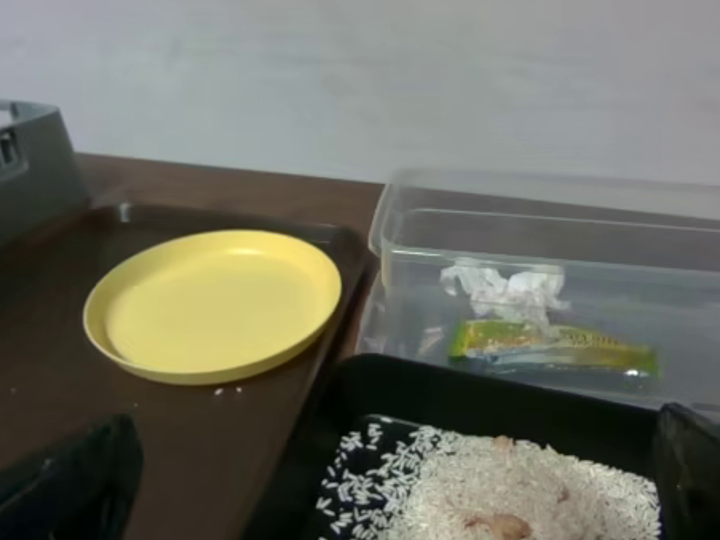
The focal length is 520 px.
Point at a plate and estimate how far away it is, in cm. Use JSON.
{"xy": [214, 305], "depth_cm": 40.0}
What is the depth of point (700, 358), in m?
0.362
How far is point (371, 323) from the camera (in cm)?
37.8
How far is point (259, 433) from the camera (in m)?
0.298
